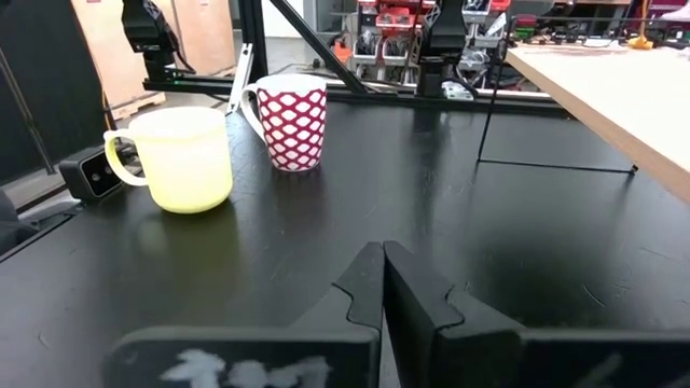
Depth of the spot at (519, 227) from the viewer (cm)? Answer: Around 35.7 cm.
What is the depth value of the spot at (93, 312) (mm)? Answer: Close to 259 mm.
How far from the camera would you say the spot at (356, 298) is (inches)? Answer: About 2.7 in.
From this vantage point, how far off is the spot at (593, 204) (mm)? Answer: Maybe 398 mm.
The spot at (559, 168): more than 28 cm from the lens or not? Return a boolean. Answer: true
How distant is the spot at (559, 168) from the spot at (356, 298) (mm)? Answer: My estimate is 506 mm.
